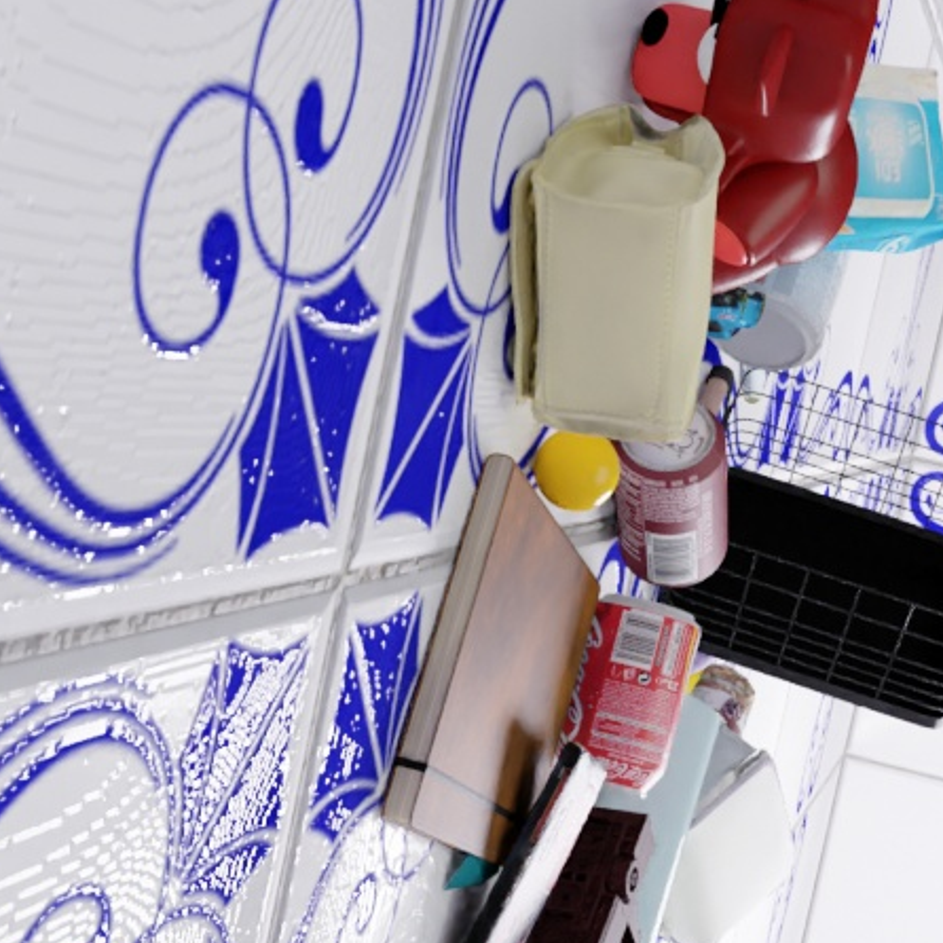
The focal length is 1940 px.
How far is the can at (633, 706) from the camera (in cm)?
108.6
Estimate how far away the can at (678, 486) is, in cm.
108.1
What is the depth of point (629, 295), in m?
0.801
